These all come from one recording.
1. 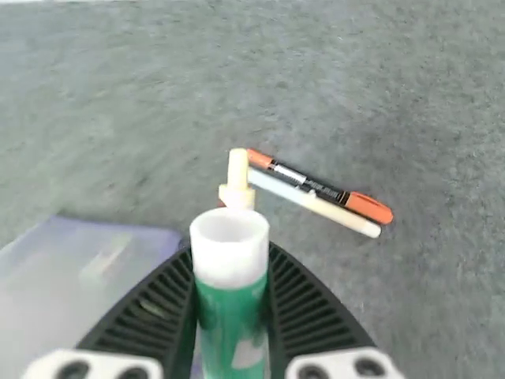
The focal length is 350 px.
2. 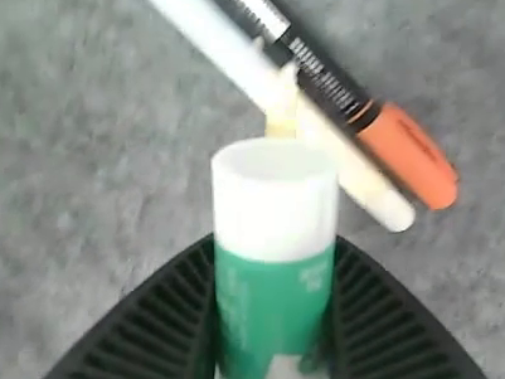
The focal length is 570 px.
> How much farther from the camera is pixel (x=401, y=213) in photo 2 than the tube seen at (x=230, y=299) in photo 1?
89 mm
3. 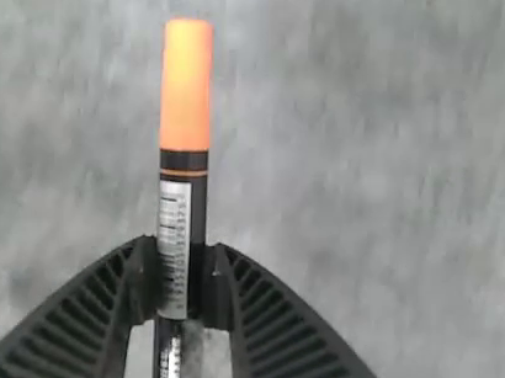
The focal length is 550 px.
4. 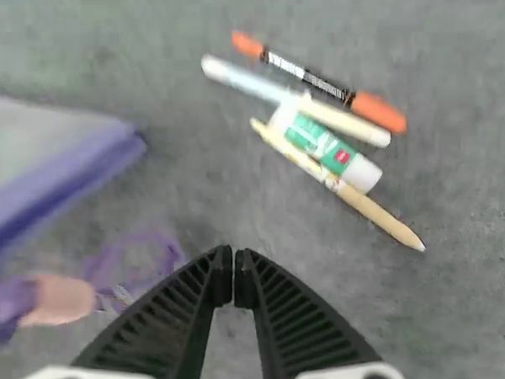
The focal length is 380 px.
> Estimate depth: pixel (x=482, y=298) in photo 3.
221 mm
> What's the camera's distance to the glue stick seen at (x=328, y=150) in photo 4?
250 mm
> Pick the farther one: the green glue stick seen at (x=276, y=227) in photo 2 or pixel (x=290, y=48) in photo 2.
Pixel (x=290, y=48) in photo 2
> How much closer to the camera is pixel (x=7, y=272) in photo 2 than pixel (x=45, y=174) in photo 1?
130 mm
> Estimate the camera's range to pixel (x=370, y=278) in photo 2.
112 mm
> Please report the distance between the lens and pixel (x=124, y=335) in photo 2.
97 mm
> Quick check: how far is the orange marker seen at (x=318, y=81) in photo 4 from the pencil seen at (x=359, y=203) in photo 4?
91 mm
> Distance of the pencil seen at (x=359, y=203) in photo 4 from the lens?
248 mm
